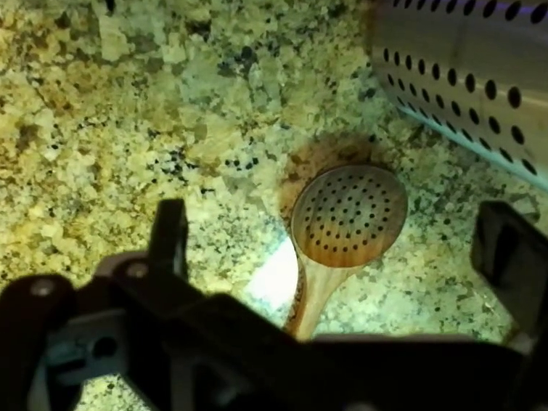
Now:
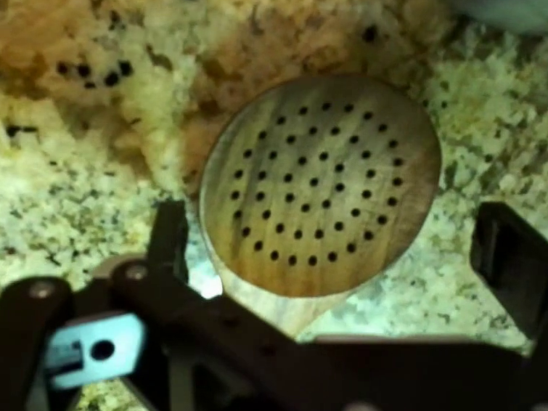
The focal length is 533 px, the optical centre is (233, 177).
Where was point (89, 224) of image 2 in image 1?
[235, 232]
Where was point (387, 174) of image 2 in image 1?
[381, 206]
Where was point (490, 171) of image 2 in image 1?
[439, 201]
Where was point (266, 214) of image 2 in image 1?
[322, 227]
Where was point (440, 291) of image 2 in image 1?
[415, 264]
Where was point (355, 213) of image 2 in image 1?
[366, 225]
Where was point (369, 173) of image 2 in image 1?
[373, 206]
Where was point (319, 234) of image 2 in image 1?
[348, 236]
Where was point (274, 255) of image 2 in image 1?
[325, 246]
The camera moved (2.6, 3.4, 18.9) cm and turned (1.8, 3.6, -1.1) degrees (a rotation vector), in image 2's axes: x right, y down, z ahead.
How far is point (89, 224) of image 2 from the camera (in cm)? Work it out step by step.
Same point in image 1: (235, 232)
Lens distortion: small
Corrected for the turn = (235, 232) rotated by (-1.8, -3.6, 1.1) degrees = (200, 249)
Shift in x = 200 - 89 = 111 px
Pixels from centre = 200 - 233 = -33 px
Depth = (focal length · move right - pixels from centre · move ahead) / shift = (533 · 2.6 - (-33) · 18.9) / 111 = (1385.8 - (-623.7)) / 111 = 2009.5 / 111 = 18.1 cm
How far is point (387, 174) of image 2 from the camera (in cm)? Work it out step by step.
Same point in image 1: (381, 206)
Lens distortion: small
Corrected for the turn = (381, 206) rotated by (-1.8, -3.6, 1.1) degrees = (345, 225)
Shift in y = 225 - 174 = 51 px
Pixels from centre = 225 - 177 = 48 px
Depth = (focal length · move down - pixels from centre · move ahead) / shift = (533 · 3.4 - 48 · 18.9) / 51 = (1812.2 - 907.2) / 51 = 905 / 51 = 17.7 cm
